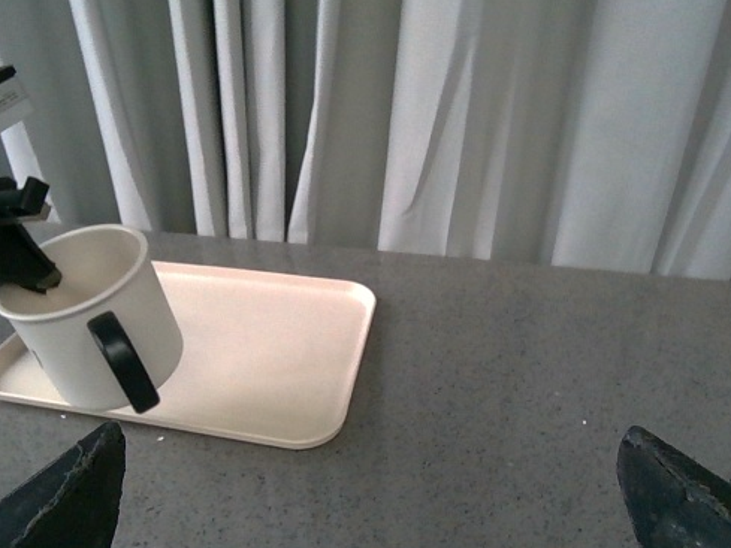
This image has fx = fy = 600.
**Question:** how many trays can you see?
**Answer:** just one

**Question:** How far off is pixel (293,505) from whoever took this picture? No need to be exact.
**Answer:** about 371 millimeters

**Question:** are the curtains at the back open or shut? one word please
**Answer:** shut

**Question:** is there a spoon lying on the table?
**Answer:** no, there isn't one

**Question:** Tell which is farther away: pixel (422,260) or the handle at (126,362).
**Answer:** pixel (422,260)

